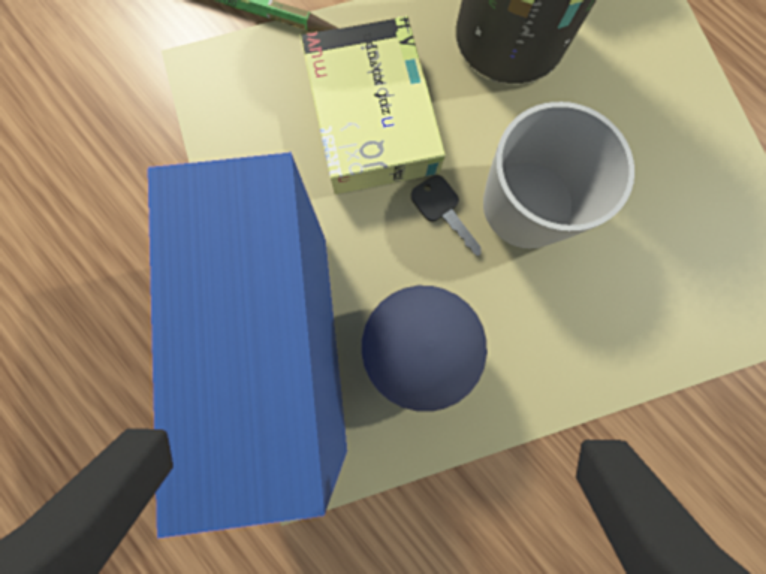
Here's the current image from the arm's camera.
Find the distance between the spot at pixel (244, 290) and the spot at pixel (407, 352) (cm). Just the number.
6.9

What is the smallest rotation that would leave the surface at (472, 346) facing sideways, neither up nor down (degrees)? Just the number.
50

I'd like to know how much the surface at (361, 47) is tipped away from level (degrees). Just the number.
0

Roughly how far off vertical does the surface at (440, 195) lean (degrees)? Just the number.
90

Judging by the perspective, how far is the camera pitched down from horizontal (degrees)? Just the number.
79

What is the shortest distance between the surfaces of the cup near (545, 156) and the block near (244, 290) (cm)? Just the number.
8.3

